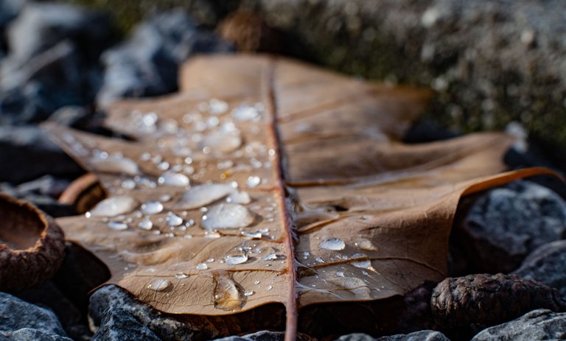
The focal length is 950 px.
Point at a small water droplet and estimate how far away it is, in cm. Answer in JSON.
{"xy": [227, 216], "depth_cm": 18.7}
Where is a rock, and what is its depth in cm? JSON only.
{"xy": [154, 57], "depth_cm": 27.5}
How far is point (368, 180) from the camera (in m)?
0.205
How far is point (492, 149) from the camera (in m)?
0.216
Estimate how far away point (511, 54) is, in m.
0.244
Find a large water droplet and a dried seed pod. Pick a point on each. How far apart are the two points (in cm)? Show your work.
Large water droplet: at (204, 195), depth ≈ 19.6 cm
Dried seed pod: at (489, 300), depth ≈ 16.6 cm
Difference across the image ≈ 5.5 cm
Depth difference = 19.6 - 16.6 = 3.0 cm
Distance = √(difference across the image² + depth difference²) = √(5.5² + 3.0²) = 6.3 cm
